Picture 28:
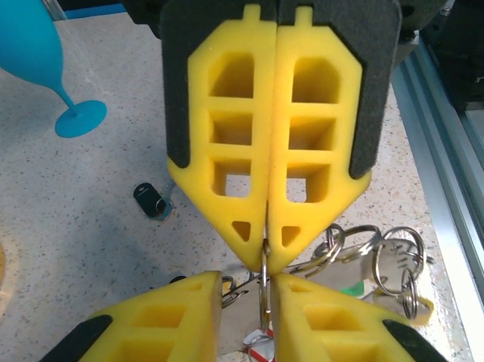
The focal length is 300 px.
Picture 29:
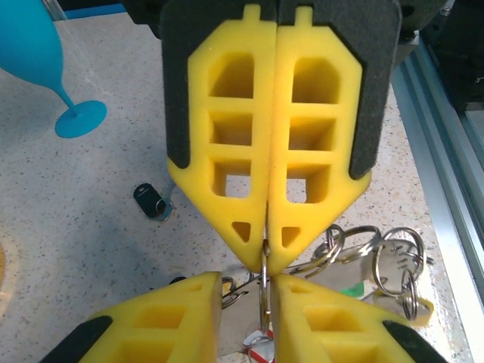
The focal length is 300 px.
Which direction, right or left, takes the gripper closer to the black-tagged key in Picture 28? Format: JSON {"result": "left"}
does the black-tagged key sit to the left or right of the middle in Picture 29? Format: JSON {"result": "left"}
